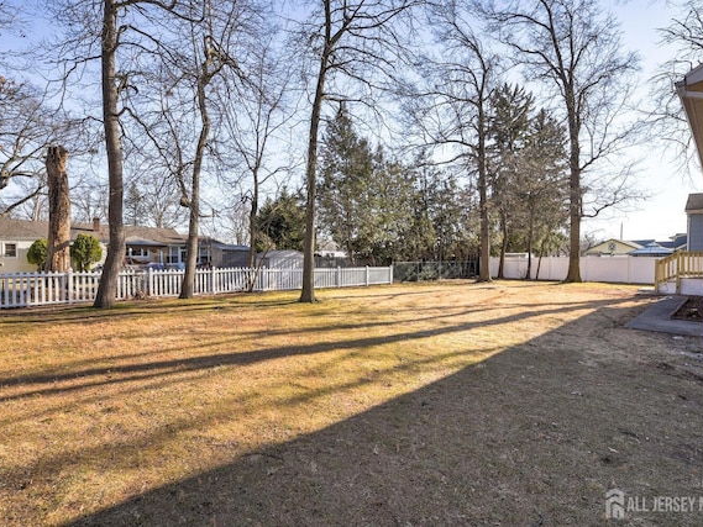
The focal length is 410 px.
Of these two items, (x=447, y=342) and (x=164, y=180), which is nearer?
(x=447, y=342)

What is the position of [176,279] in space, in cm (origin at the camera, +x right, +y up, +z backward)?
(-523, -48, -1194)

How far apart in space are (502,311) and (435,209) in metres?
17.3

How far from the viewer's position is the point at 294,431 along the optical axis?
317 centimetres

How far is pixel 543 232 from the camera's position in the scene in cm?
2860

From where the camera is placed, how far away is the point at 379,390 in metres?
4.16

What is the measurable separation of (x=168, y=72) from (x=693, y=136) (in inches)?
395

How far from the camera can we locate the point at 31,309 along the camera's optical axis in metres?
8.95

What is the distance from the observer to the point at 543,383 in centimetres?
454

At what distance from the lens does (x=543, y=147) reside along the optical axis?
954 inches

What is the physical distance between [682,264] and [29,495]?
16771mm

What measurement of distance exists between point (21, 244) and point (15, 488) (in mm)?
30549

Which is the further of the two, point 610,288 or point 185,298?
point 610,288

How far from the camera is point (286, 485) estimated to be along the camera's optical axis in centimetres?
242

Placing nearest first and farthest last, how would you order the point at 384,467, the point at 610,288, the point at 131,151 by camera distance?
the point at 384,467, the point at 131,151, the point at 610,288

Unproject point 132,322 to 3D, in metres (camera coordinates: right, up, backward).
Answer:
(-3.94, -1.07, -7.20)

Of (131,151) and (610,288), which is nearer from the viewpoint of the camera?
(131,151)

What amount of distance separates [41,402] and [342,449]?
2715mm

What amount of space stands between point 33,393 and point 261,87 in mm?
6964

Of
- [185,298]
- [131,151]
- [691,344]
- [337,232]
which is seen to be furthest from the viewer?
[337,232]

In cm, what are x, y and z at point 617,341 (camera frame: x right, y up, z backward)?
(434, -127, -675)

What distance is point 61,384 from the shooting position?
3.96 m

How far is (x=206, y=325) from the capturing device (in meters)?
7.25
